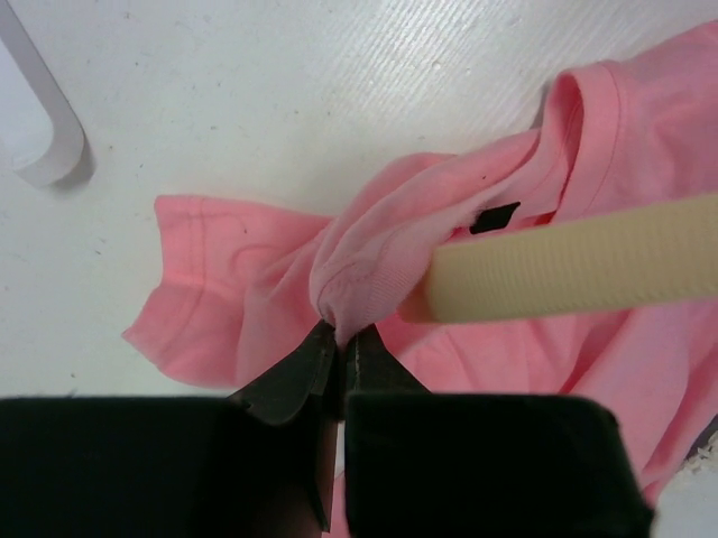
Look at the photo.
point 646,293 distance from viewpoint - 12.3 cm.
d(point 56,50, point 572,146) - 25.4 cm.
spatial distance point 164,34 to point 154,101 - 3.2 cm.
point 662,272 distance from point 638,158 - 10.6 cm.
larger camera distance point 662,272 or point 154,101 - Point 154,101.
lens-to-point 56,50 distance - 21.4 cm.
